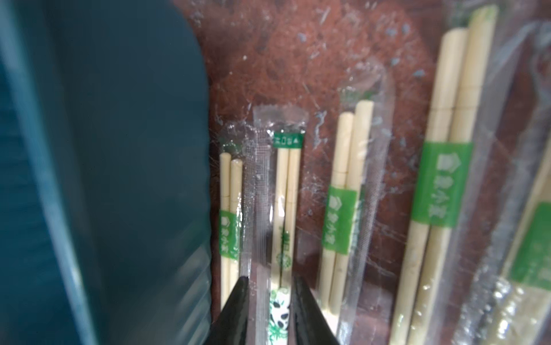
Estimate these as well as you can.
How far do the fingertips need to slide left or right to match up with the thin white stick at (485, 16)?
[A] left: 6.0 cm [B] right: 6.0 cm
B
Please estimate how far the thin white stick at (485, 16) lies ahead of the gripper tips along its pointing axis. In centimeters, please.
0.5 cm.
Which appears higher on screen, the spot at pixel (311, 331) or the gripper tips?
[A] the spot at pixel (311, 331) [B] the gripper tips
B
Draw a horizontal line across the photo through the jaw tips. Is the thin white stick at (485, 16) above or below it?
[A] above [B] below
A
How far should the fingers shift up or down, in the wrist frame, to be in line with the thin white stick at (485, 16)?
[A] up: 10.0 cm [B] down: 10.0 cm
A
